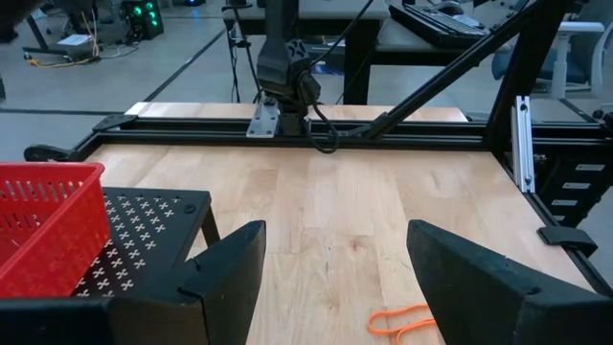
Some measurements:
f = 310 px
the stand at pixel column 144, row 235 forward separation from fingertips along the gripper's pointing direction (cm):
10.0
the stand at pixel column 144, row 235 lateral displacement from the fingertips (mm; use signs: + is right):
-131
